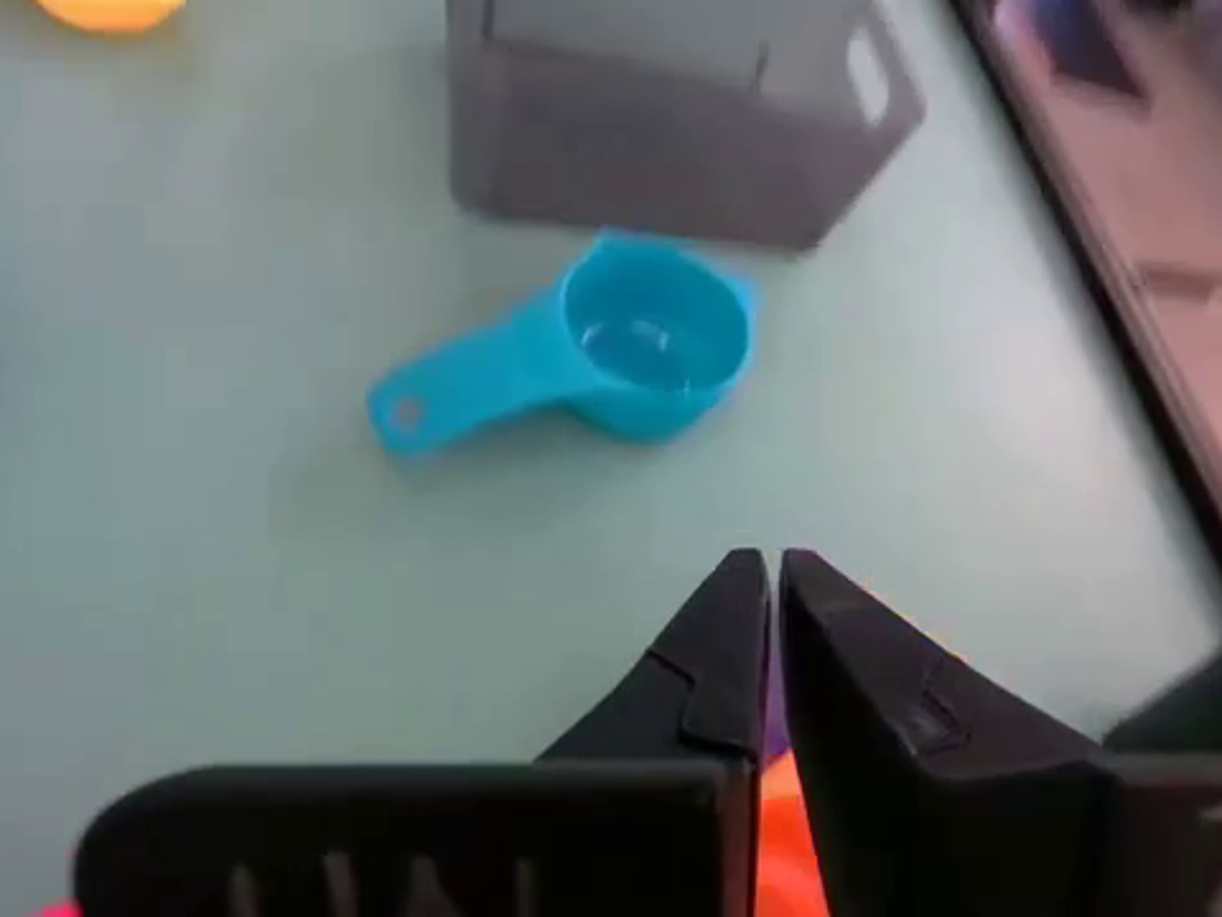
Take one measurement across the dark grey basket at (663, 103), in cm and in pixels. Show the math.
Actual span ≈ 18.1 cm
Edges: (449, 126), (915, 126)
Span in pixels = 915 - 449 = 466 px
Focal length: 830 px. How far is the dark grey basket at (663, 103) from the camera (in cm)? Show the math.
Distance from the camera = focal length * actual span / span in pixels = 830 * 18.1 / 466 = 32.2 cm
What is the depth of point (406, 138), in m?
0.351
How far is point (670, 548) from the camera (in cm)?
29.2
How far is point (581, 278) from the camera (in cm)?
29.9
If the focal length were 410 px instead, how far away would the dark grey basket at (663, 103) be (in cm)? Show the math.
Distance from the camera = focal length * actual span / span in pixels = 410 * 18.1 / 466 = 15.9 cm
